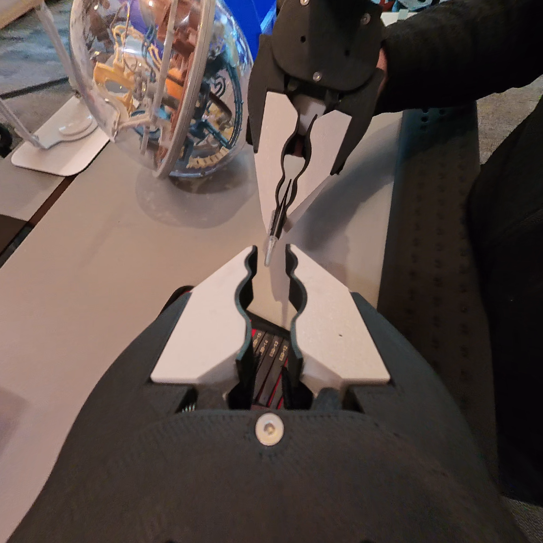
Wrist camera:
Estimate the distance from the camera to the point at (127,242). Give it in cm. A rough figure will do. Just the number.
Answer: 32
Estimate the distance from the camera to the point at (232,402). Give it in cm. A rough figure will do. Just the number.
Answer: 22
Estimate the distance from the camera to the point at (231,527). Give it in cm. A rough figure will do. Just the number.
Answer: 4
